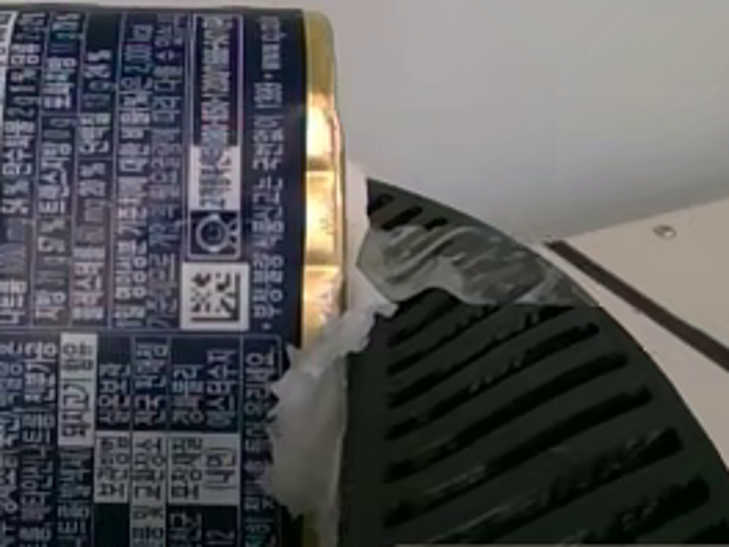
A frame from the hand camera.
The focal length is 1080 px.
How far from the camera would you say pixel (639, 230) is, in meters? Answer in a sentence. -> Pixel (639, 230) lies at roughly 0.798 m from the camera.
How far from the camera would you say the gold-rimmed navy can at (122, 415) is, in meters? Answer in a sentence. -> The gold-rimmed navy can at (122, 415) lies at roughly 0.103 m from the camera.
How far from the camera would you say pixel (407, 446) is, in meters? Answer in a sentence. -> Pixel (407, 446) lies at roughly 0.090 m from the camera.
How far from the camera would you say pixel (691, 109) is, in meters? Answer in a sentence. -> Pixel (691, 109) lies at roughly 0.813 m from the camera.
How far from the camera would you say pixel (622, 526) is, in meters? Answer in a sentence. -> Pixel (622, 526) lies at roughly 0.085 m from the camera.
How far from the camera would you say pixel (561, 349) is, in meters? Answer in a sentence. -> Pixel (561, 349) lies at roughly 0.103 m from the camera.
